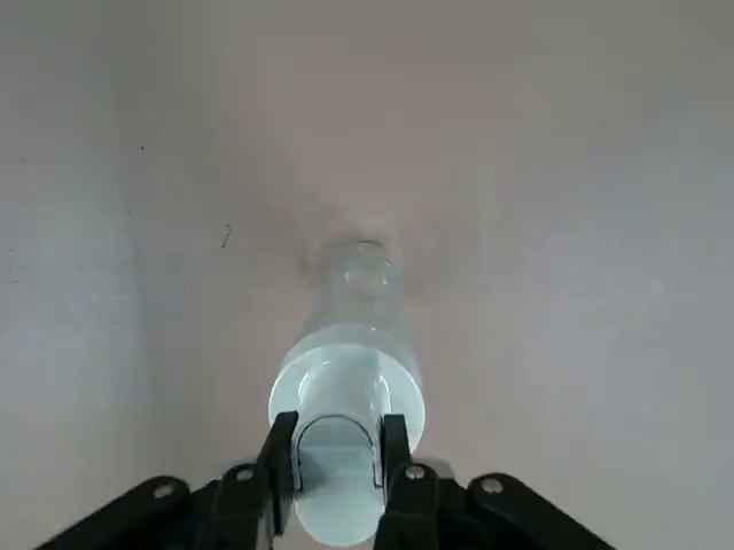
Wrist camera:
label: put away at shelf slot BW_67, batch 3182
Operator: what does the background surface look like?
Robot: plain, pale and smooth with a few dark specks
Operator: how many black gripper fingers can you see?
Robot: two
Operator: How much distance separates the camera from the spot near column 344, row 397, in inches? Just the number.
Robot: 5.7
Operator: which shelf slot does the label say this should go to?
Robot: slot BW_67
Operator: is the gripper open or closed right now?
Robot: it's closed around something.
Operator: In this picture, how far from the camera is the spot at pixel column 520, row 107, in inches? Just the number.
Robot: 13.6
